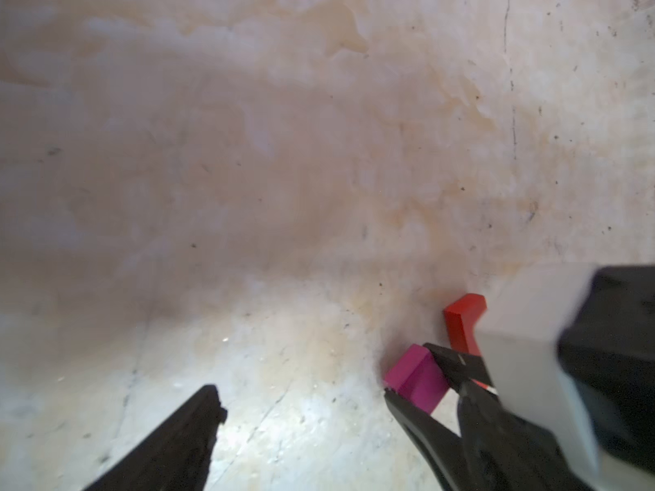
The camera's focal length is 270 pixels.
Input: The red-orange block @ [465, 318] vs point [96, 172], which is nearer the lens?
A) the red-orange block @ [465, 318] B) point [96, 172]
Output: B
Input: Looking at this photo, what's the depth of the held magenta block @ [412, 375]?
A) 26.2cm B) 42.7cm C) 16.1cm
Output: C
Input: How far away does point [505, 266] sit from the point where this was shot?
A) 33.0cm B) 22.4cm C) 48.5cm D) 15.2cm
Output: B
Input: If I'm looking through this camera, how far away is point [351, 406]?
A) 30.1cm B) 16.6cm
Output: B
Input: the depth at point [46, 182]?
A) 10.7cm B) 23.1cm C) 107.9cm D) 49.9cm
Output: A
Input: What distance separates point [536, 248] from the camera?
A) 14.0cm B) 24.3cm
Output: B
